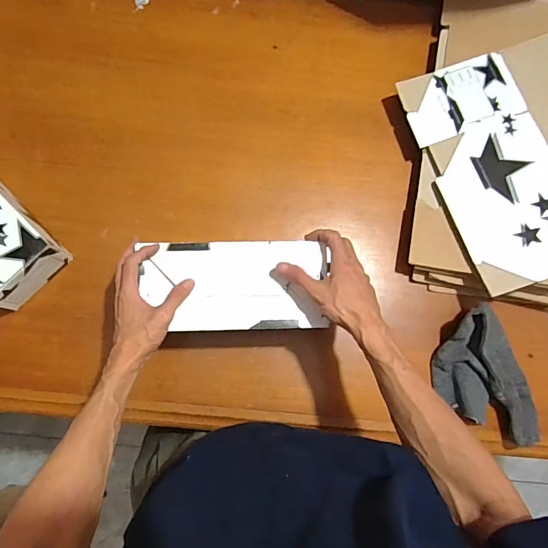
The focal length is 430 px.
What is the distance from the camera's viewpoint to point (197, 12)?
741 mm

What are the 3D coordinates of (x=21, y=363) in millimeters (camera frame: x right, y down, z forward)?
(-388, 138, 633)

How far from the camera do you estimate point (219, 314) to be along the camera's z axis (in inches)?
23.19

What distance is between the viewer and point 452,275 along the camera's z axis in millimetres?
681

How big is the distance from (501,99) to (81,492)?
2.560 ft

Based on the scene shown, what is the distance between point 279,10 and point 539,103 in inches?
18.05

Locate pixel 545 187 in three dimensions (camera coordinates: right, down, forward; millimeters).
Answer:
(407, -129, 673)

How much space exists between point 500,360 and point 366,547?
50.4 cm

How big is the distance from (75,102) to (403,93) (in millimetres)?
525

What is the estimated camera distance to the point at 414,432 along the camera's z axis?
449 mm

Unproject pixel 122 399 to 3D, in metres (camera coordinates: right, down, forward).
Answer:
(-0.174, 0.144, 0.473)

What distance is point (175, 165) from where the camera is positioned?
0.701 meters

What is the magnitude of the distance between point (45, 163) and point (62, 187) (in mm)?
45

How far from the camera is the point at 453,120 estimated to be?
699 mm

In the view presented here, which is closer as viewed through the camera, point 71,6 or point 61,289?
point 61,289

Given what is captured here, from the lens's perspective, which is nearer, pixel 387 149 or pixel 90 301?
pixel 90 301

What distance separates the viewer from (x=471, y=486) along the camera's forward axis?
398mm

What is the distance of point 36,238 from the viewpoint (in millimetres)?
583

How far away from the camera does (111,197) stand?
0.691m

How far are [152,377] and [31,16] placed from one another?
0.630 m

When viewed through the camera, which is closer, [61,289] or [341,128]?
[61,289]
